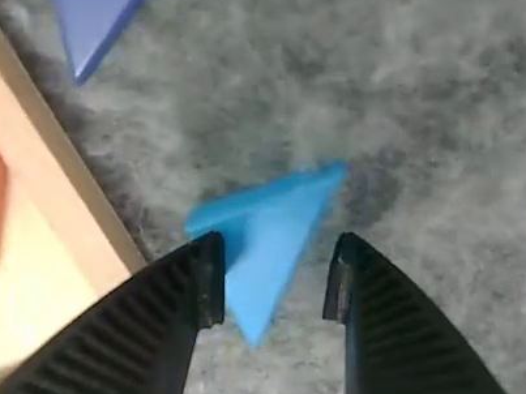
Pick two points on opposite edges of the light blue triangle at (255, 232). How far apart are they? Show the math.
True size ≈ 2.3 cm
Opposite edges: (201, 205), (299, 255)
Size in pixels = sqrt((299 - 201)^2 + (255 - 205)^2) = 110 px
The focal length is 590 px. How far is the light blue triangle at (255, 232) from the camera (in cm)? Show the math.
Distance = focal length * true size / size in pixels = 590 * 2.3 / 110 = 12.3 cm
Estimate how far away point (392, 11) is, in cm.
11.0
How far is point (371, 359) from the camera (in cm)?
8.9
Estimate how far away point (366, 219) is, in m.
0.127
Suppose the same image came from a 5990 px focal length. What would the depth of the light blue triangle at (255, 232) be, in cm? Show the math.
Distance = focal length * true size / size in pixels = 5990 * 2.3 / 110 = 125.2 cm
